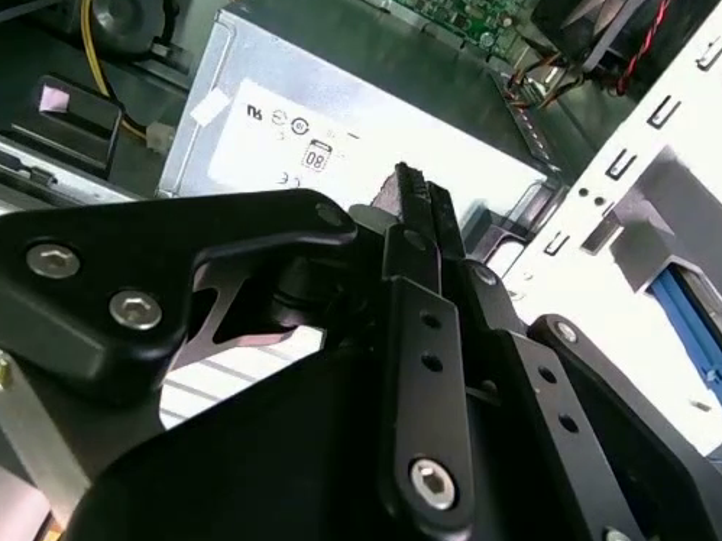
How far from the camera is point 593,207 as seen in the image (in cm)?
20.7

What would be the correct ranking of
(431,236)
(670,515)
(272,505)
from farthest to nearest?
1. (431,236)
2. (670,515)
3. (272,505)

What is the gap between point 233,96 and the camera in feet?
0.670

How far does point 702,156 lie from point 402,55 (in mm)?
231

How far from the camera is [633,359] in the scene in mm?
474

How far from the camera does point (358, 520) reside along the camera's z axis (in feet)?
0.215

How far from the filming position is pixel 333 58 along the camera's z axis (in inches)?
7.93

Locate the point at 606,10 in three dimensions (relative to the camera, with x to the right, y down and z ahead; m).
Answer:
(0.094, -0.099, 0.211)

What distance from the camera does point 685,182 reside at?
1.155ft

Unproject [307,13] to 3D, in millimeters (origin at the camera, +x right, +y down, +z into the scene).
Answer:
(-22, -108, 235)

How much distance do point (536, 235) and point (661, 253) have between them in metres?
0.202

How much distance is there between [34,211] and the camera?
8.1 cm

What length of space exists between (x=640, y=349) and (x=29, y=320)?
484 millimetres

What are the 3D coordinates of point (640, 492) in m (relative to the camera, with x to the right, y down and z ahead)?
(0.044, 0.035, 0.092)

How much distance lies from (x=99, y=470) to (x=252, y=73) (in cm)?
16.3

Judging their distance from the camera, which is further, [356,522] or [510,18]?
[510,18]

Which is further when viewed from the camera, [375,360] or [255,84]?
[255,84]

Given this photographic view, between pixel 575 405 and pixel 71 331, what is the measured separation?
0.071 metres

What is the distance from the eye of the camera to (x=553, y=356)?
100 millimetres

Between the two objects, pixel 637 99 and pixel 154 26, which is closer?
pixel 637 99

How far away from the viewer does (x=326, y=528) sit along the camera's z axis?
63 mm

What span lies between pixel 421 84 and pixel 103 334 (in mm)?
192

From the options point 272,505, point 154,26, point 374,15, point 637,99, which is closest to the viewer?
point 272,505
